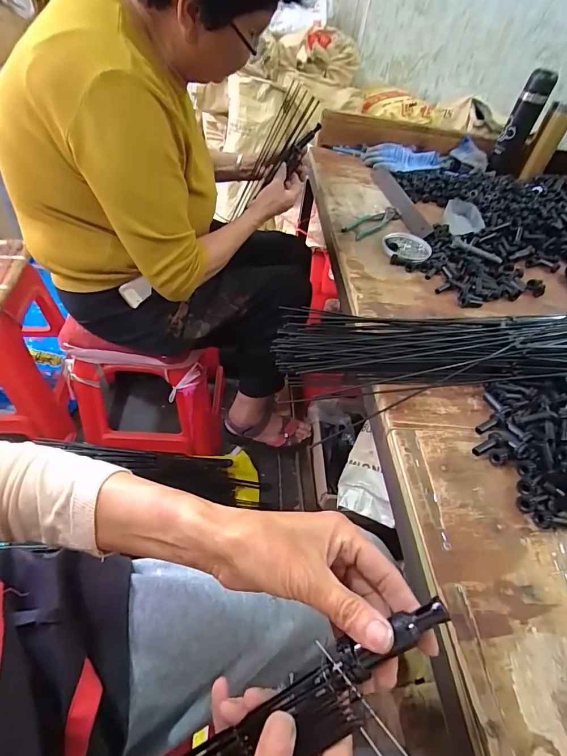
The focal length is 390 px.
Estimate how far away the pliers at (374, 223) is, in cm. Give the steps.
Edges: (343, 233), (395, 209)
Real span parallel to the image plane ~ 11.5 cm
Apparent span = sqrt((395 - 343)**2 + (233 - 209)**2) = 57 px
Depth = focal length * real span / apparent span = 390 * 11.5 / 57 = 78.7 cm
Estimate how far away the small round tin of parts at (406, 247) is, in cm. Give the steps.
Edges: (382, 240), (431, 253)
Real span parallel to the image plane ~ 9.6 cm
Apparent span = sqrt((431 - 382)**2 + (253 - 240)**2) = 51 px
Depth = focal length * real span / apparent span = 390 * 9.6 / 51 = 73.4 cm
